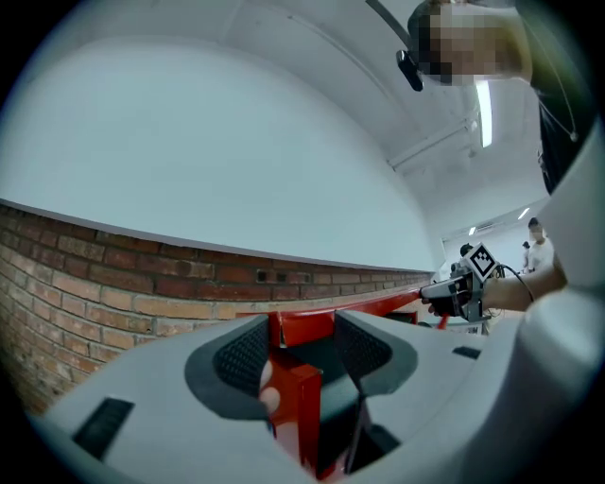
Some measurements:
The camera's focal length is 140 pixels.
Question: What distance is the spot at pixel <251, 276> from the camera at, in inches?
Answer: Approx. 17.9 inches.

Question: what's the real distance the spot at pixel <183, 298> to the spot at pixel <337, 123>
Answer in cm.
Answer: Approx. 145.1 centimetres.

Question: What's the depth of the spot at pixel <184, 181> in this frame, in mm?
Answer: Approx. 285 millimetres.

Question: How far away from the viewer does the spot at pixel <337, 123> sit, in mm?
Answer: Approx. 962 millimetres.

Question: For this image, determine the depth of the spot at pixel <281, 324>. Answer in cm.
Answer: Approx. 9.8 centimetres.

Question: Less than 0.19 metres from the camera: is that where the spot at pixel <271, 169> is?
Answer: No.

